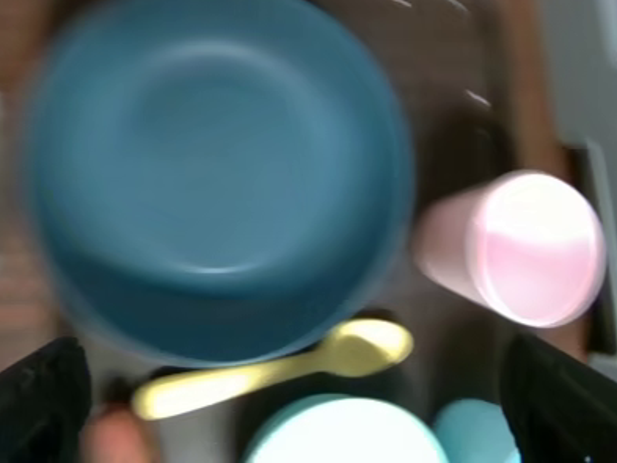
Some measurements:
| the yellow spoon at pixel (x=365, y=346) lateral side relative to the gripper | Right |
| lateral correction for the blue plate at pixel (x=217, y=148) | Left |
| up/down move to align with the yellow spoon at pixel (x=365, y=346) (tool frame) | Down by 15.5cm |
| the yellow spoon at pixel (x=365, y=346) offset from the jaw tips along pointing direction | 16.4cm |
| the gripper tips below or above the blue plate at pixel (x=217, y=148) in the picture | Below |
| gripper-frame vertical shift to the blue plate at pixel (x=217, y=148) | Down by 4.6cm |
